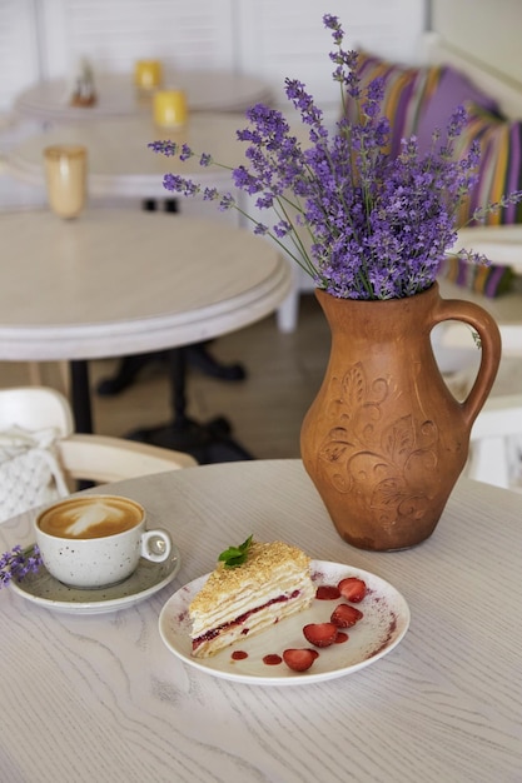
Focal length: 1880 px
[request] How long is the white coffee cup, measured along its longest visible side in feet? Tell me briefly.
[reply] around 0.4 ft
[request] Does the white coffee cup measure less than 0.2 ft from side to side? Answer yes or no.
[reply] no
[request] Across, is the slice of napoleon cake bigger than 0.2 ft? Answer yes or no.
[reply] yes
